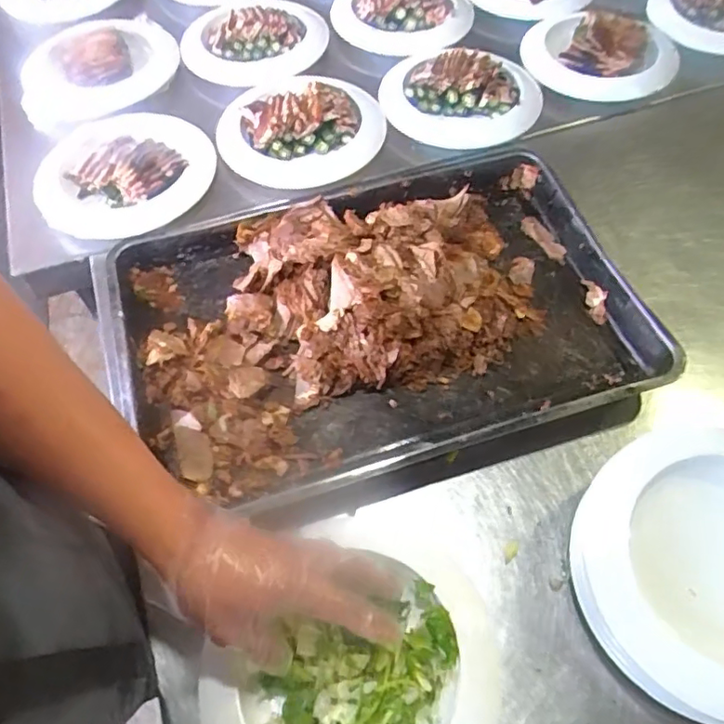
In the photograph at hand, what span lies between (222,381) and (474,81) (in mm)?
662

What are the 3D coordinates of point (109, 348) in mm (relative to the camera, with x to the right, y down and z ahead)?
(-283, -15, 673)

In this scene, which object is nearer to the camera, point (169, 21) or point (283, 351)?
point (283, 351)

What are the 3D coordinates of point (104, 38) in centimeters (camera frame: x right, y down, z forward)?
(-45.2, -56.8, 105.2)

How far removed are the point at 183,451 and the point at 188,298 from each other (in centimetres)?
22.6

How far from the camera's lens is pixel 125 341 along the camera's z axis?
663 mm

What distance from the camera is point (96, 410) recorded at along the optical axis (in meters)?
0.405

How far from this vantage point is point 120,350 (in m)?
0.657

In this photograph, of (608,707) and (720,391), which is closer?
(608,707)

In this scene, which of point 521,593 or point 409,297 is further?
point 409,297

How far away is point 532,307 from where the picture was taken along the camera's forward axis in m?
0.745

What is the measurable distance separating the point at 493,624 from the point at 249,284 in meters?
0.471

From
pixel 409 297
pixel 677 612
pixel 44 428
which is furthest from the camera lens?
pixel 409 297

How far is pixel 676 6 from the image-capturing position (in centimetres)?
120.3

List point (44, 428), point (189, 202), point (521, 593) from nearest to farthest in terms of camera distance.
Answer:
point (44, 428) < point (521, 593) < point (189, 202)

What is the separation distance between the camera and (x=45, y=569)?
380 mm

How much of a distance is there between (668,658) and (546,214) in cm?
56.9

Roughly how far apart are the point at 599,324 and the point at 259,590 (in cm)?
52.1

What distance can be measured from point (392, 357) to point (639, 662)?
0.365m

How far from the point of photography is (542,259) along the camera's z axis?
0.801 metres

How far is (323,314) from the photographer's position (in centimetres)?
69.4

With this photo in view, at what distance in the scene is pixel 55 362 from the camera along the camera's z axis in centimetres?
39.0

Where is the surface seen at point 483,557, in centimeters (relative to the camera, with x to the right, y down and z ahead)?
(12.1, 19.4, 59.3)
